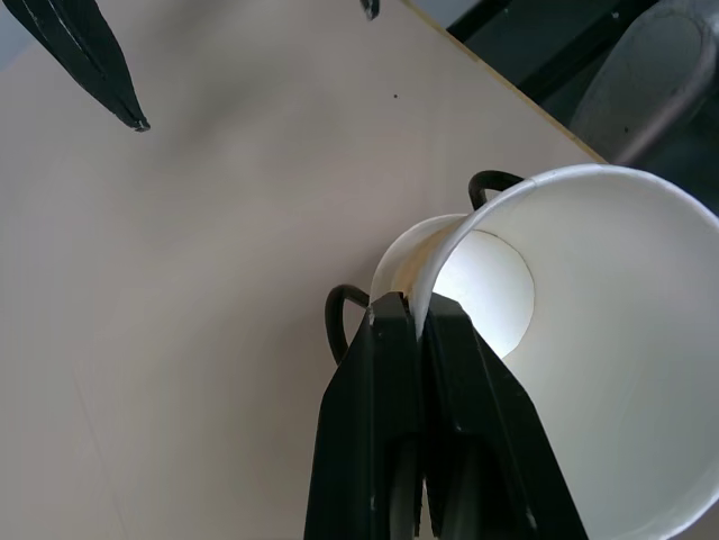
### How do the spot at (543, 311) and the spot at (698, 227) compare, which is closer to the camera?
spot at (698, 227)

### How do the spot at (699, 245) and the spot at (390, 110) compare, which is closer to the camera?
spot at (699, 245)

### How do the spot at (539, 134) and the spot at (501, 366) compare, which is closer to the camera?
spot at (501, 366)

### Kindly provide the distance between the spot at (698, 227) and the spot at (501, 366). Use centimeters. Round it. Leave out the unit.
5

